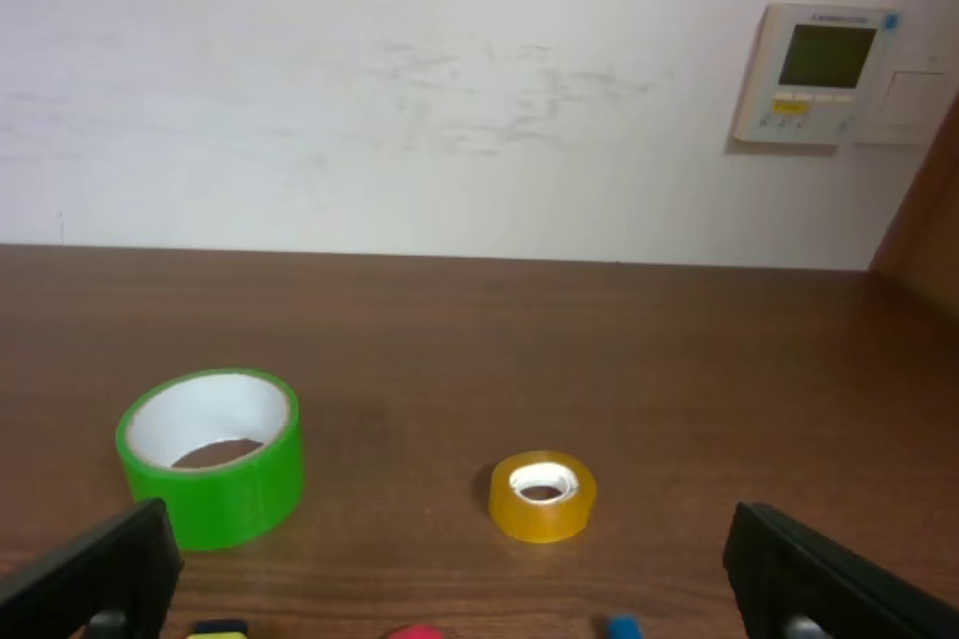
Which is the shorter reach from the fingertips, the yellow tape roll near (x=540, y=499) or the green tape roll near (x=224, y=405)? Reply in plain English.
It's the yellow tape roll.
